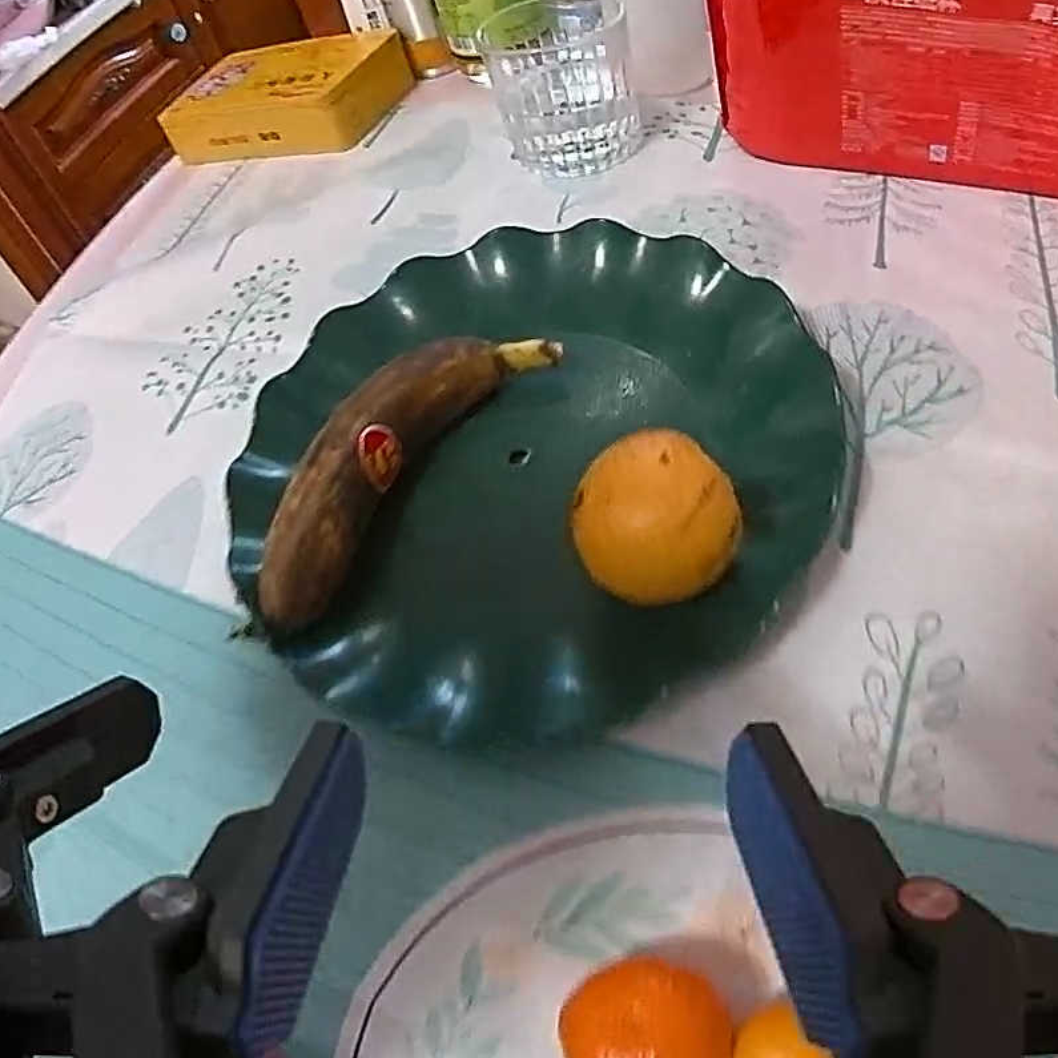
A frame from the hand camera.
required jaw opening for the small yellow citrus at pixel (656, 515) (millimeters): 52
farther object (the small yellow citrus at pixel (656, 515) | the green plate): green plate
